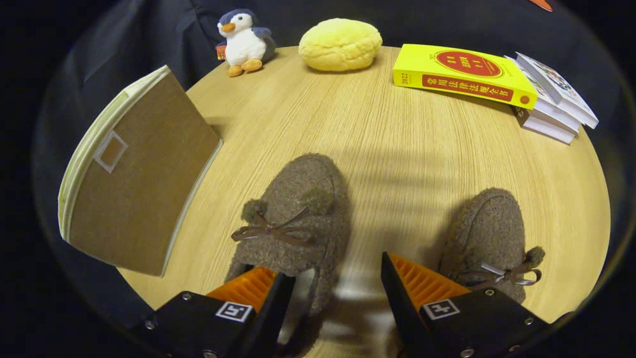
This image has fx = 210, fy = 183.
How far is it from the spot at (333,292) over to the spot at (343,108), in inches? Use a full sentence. Taking depth into account, the spot at (333,292) and the spot at (343,108) are 11.4 inches apart.
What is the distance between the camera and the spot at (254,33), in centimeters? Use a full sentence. The camera is separated from the spot at (254,33) by 38.5 centimeters.
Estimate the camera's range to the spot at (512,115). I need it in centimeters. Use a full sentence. The distance between the lens and the spot at (512,115) is 22.9 centimeters.
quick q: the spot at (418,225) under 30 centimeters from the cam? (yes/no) yes
